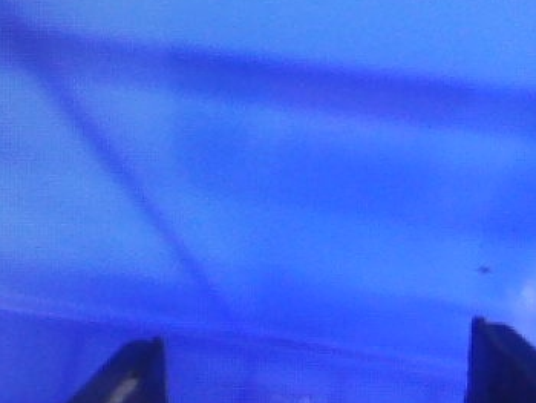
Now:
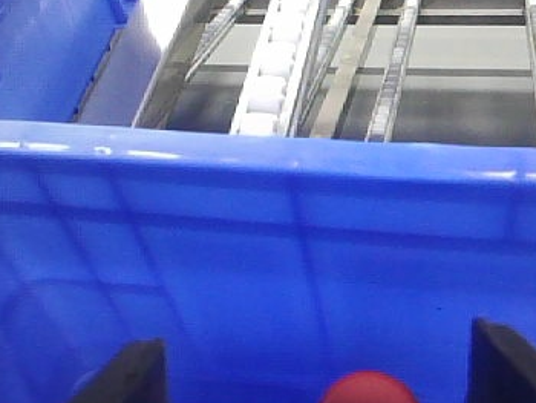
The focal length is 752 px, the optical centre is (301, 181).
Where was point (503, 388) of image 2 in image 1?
on the gripper
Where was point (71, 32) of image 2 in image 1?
out of view
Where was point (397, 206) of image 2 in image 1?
out of view
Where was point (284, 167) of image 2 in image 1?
out of view
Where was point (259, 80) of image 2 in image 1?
out of view
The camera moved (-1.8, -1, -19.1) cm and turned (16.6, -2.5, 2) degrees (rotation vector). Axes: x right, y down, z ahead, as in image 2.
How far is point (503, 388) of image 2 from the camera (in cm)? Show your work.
In image 1: it moves with the camera, so can't triangulate
Estimated depth ≈ 9.7 cm
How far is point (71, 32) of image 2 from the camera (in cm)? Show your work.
In image 1: out of view, so can't triangulate
Estimated depth ≈ 48.8 cm
